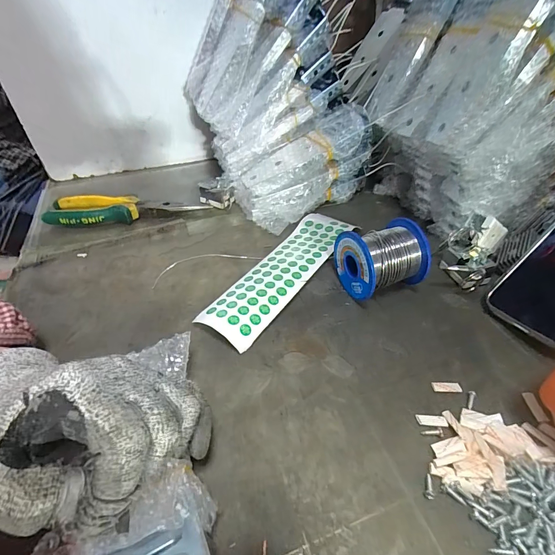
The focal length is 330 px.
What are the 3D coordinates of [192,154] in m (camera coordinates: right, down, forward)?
(-0.139, -0.200, 0.539)

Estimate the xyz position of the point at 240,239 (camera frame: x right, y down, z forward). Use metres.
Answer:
(-0.043, -0.045, 0.387)

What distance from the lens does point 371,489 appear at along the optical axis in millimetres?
200

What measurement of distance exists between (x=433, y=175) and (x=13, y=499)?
424 mm

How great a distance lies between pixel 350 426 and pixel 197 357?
12.9cm

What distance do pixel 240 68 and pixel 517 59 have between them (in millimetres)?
262

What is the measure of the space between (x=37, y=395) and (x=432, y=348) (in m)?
0.267

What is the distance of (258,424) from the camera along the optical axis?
229 mm

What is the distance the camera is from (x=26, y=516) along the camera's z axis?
129mm

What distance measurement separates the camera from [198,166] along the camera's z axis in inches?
20.71

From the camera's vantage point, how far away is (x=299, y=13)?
35.3cm

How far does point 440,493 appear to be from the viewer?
197 millimetres

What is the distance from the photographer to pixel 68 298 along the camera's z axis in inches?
12.47

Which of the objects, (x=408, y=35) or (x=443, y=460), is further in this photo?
(x=408, y=35)

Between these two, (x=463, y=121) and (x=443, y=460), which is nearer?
(x=443, y=460)

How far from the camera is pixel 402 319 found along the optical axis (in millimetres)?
298

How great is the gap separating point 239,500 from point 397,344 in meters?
0.166

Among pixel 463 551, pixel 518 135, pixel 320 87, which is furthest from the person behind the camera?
pixel 320 87

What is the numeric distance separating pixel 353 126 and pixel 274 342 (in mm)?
267

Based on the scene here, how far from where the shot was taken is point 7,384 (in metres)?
0.182

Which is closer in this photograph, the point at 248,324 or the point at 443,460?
the point at 443,460

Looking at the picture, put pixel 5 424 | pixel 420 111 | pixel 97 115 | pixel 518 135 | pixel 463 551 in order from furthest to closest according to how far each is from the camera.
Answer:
pixel 97 115, pixel 420 111, pixel 518 135, pixel 463 551, pixel 5 424

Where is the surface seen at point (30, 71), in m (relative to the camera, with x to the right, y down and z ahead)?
(-0.307, -0.255, 0.411)
